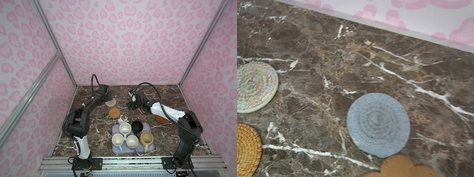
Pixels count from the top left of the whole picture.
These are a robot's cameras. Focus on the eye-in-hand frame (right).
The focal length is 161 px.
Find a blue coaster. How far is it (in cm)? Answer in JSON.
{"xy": [378, 125], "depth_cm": 27.1}
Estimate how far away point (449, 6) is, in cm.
31.8
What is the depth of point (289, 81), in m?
0.32
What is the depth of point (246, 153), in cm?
26.0
